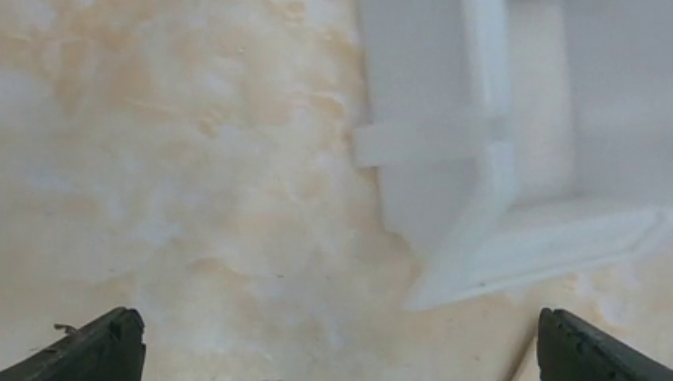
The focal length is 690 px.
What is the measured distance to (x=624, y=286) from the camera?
315 millimetres

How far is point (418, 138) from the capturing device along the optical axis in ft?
0.716

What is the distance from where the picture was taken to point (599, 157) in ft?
0.949

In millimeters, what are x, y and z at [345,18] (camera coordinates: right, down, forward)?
(3, -62, 249)

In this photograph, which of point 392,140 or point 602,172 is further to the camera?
point 602,172

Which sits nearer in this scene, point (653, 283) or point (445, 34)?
point (445, 34)

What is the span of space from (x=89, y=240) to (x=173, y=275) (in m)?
0.029

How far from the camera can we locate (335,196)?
0.812ft

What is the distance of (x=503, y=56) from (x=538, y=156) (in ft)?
0.377

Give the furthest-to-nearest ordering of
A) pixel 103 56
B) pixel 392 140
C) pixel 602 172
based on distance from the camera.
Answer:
pixel 602 172 → pixel 392 140 → pixel 103 56

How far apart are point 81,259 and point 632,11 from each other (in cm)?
21.9

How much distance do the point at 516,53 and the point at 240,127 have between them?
0.124 metres

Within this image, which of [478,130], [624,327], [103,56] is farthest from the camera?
[624,327]

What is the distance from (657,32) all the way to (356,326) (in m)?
0.157

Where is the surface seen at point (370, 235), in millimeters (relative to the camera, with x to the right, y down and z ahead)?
(13, 17, 254)

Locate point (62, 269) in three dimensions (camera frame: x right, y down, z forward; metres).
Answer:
(-0.083, 0.024, 0.206)

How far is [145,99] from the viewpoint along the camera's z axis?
0.217m

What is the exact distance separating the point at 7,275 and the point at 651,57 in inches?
9.35

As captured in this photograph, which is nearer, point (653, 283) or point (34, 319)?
point (34, 319)

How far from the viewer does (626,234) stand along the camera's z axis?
0.255 metres

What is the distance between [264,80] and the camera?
0.235 m

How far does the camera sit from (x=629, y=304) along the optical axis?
1.039 feet

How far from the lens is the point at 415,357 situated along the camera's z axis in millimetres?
263
